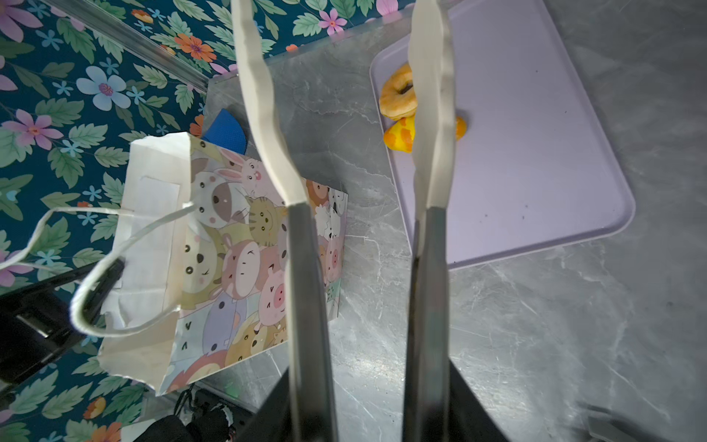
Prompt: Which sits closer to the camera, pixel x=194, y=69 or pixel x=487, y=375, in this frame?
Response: pixel x=487, y=375

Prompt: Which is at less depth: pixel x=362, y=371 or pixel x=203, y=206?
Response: pixel x=203, y=206

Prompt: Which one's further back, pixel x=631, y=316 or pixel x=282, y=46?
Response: pixel x=282, y=46

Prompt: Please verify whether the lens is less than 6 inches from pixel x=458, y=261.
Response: no

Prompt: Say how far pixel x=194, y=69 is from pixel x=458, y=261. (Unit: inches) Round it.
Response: 33 inches

